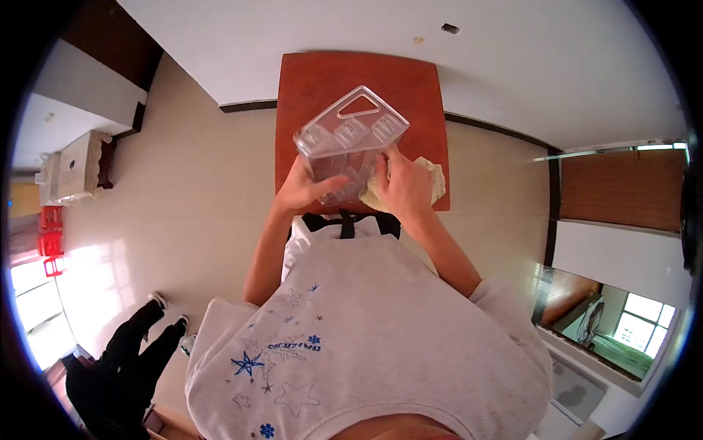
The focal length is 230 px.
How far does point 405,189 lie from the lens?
34.5cm

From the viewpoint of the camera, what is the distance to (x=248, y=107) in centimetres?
127.5

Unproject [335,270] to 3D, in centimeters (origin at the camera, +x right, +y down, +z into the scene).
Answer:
(-3.4, 9.3, 40.1)

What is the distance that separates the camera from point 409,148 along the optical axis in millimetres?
834

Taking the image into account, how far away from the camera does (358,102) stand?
0.852 feet

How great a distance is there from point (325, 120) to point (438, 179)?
0.878 ft

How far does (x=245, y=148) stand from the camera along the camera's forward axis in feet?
5.85

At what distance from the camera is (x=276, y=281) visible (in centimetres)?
40.9

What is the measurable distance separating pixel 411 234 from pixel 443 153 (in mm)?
635

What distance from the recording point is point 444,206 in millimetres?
890

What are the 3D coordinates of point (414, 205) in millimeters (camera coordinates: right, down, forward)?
(95, -21, 349)

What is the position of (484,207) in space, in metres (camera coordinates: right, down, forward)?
(1.184, -0.100, 1.798)

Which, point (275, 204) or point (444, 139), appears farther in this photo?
point (444, 139)

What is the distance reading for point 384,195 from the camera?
0.36m

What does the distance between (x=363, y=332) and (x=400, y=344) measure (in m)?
0.05

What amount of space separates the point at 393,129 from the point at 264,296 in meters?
0.36

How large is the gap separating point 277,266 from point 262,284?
46 millimetres

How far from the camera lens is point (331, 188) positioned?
333mm

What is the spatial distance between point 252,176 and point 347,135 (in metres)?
2.02
